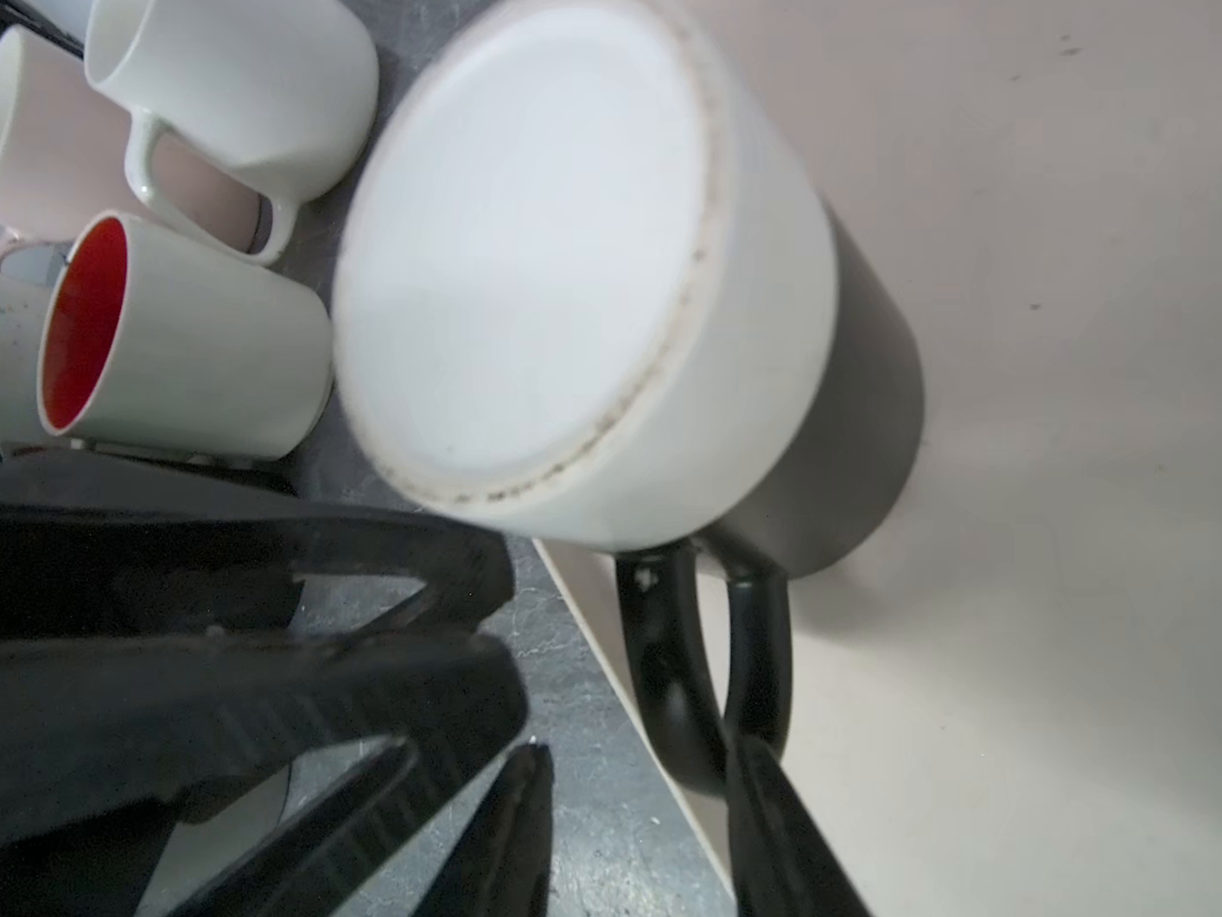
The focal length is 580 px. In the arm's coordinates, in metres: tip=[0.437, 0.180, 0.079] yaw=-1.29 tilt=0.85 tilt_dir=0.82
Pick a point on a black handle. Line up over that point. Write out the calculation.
Black handle: pixel (665, 649)
Going straight down, the gripper lands at: (644, 762)
Offset right in the image ≈ 0.008 m
Offset up in the image ≈ 0.017 m
Image right, in the arm's axes = (cos(yaw), sin(yaw)) = (cos(-1.29), sin(-1.29)) = (0.277, -0.961)
Image up, in the arm's axes = (-sin(yaw), cos(yaw)) = (0.961, 0.277)
Move = offset right × image right + offset up × image up = 0.008 × (0.277, -0.961) + 0.017 × (0.961, 0.277) = (0.019, -0.003) m
Target = tip + move = (0.437, 0.180) + (0.019, -0.003) = (0.456, 0.177) m
Distance to move = √(0.019² + (-0.003)²) = 0.019 m
Lined up before moving (within 0.02 m)? 0.019 < 0.02, so yes
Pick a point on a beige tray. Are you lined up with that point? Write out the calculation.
Beige tray: pixel (1136, 739)
Going straight down, the gripper lands at: (644, 762)
Offset right in the image ≈ 0.077 m
Offset up in the image ≈ 0.000 m
Image right, in the arm's axes = (cos(yaw), sin(yaw)) = (cos(-1.29), sin(-1.29)) = (0.277, -0.961)
Image up, in the arm's axes = (-sin(yaw), cos(yaw)) = (0.961, 0.277)
Move = offset right × image right + offset up × image up = 0.077 × (0.277, -0.961) + 0.000 × (0.961, 0.277) = (0.021, -0.074) m
Target = tip + move = (0.437, 0.180) + (0.021, -0.074) = (0.458, 0.106) m
Distance to move = √(0.021² + (-0.074)²) = 0.077 m
Lined up (within 0.02 m)? 0.077 ≥ 0.02, so no
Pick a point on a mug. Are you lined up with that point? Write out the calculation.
Mug: pixel (238, 62)
Going straight down, the gripper lands at: (644, 762)
Offset right in the image ≈ -0.183 m
Offset up in the image ≈ 0.220 m
Image right, in the arm's axes = (cos(yaw), sin(yaw)) = (cos(-1.29), sin(-1.29)) = (0.277, -0.961)
Image up, in the arm's axes = (-sin(yaw), cos(yaw)) = (0.961, 0.277)
Move = offset right × image right + offset up × image up = -0.183 × (0.277, -0.961) + 0.220 × (0.961, 0.277) = (0.161, 0.237) m
Target = tip + move = (0.437, 0.180) + (0.161, 0.237) = (0.598, 0.417) m
Distance to move = √(0.161² + 0.237²) = 0.287 m
Lined up (within 0.02 m)? 0.287 ≥ 0.02, so no
